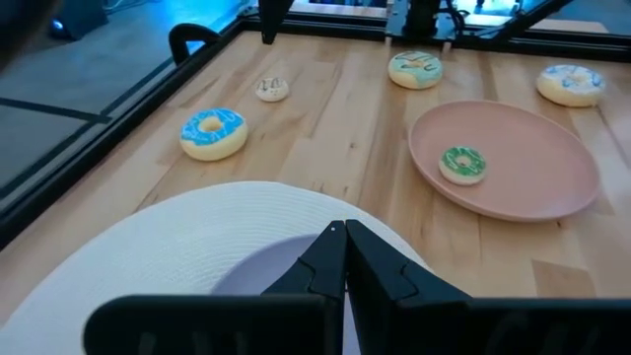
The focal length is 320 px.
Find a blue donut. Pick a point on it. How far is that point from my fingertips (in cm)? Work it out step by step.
Where the fingertips would meet: pixel (347, 236), depth ~ 11.0 cm
Blue donut: pixel (202, 138), depth ~ 37.6 cm
Forward = object depth - fingertip depth = 37.6 - 11.0 = 26.6 cm
Right of the fingertips ~ -14.6 cm
Down from the fingertips ~ -6.9 cm
Total distance = sqrt(forward**2 + right**2 + down**2) = sqrt(26.6**2 + (-14.6)**2 + (-6.9)**2) = 31.1 cm
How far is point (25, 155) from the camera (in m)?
1.75
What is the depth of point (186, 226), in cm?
32.0
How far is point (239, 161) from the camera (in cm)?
39.0
